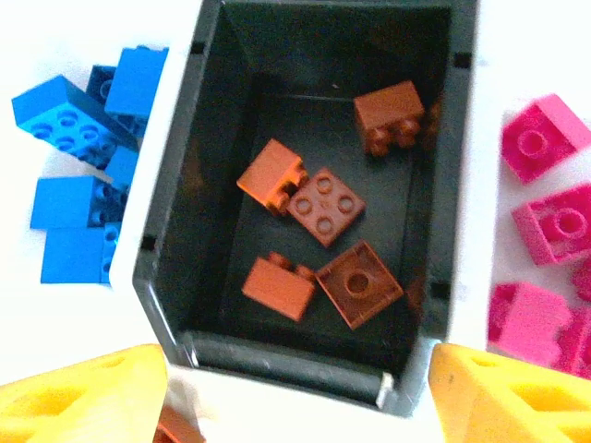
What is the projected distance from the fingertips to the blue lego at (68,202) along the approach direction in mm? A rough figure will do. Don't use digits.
one hundred twenty-seven millimetres
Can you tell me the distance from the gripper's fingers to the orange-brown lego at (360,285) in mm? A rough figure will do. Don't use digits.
ninety-five millimetres
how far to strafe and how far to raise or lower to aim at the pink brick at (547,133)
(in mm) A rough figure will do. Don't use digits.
right one hundred twenty-two millimetres, up thirty-seven millimetres
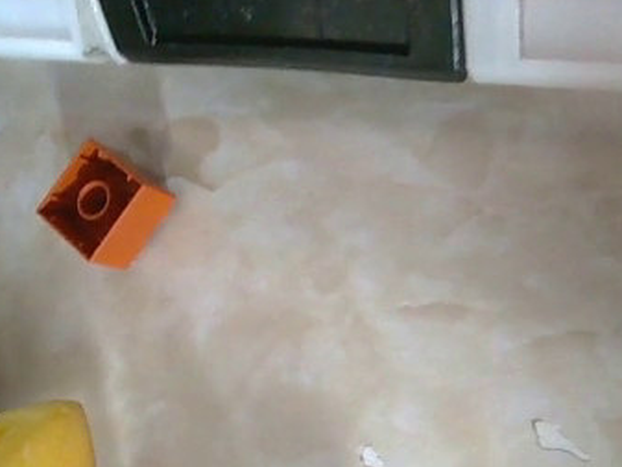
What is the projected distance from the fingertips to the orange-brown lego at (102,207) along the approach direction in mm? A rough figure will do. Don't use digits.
one hundred fifty-one millimetres
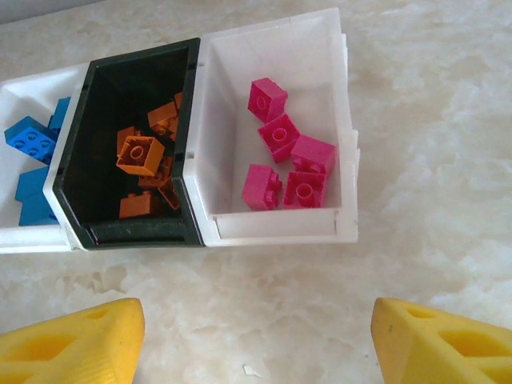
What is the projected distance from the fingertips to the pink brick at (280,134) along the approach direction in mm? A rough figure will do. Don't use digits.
two hundred sixteen millimetres
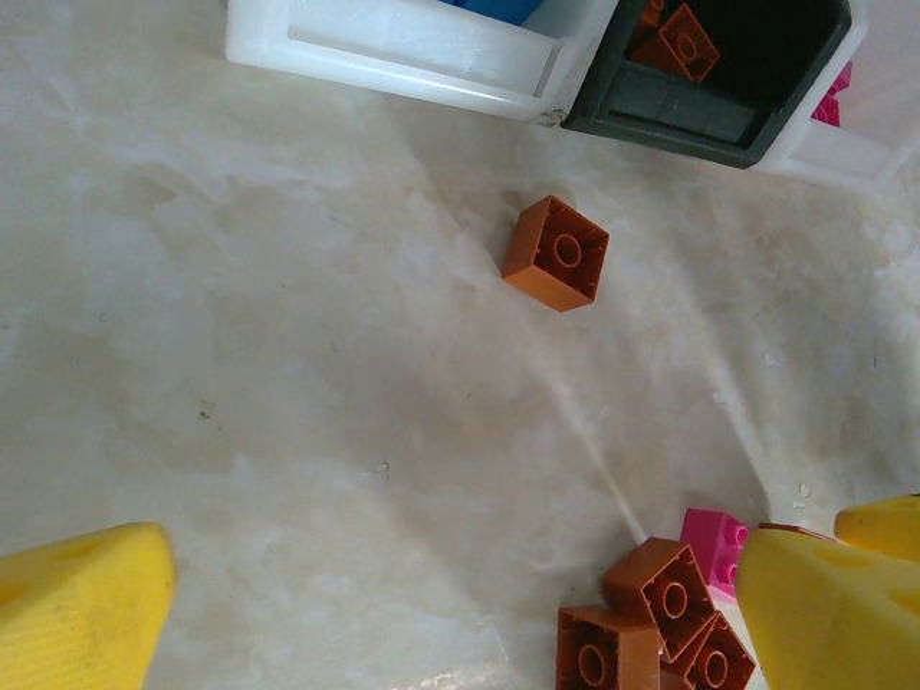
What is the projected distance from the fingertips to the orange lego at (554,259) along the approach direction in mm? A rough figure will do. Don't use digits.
one hundred thirty-six millimetres
